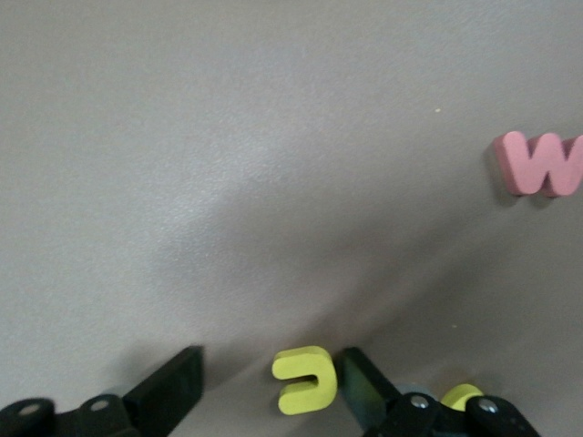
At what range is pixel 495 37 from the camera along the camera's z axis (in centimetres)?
14.0

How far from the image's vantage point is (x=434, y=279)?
5.63 inches

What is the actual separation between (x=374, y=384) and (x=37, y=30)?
0.184m

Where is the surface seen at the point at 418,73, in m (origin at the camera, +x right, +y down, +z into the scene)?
(0.050, -0.060, 0.140)

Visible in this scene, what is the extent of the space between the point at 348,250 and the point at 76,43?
0.447 ft

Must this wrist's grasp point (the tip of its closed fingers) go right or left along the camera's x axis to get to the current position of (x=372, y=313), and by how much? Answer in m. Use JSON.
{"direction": "right", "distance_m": 0.042}

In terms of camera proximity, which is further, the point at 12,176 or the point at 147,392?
the point at 12,176

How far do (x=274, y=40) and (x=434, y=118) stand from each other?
0.234 ft

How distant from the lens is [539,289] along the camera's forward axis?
0.471 ft

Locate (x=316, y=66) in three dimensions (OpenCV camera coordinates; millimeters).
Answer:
(9, -62, 140)

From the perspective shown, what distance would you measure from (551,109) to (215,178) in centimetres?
13.8

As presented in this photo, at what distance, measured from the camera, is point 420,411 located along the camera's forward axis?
0.107m

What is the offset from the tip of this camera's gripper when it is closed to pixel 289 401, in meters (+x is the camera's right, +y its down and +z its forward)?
(0.008, 0.008, -0.027)

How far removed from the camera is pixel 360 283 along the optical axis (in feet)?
0.469

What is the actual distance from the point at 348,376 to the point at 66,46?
172 mm

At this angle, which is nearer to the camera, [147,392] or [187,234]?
[147,392]

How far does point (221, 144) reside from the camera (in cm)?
14.1

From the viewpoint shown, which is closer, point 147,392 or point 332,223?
point 147,392

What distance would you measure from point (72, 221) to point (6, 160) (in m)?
0.036

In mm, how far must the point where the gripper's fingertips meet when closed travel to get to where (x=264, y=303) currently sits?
36

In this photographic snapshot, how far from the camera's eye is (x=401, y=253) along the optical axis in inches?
5.61

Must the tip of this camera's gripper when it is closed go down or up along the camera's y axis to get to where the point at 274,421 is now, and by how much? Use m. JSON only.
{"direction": "down", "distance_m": 0.020}

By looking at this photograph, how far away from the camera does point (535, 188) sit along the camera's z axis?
135 mm

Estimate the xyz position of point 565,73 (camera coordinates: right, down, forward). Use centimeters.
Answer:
(10.9, -6.0, 14.1)

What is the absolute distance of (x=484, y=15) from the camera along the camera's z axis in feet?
0.459
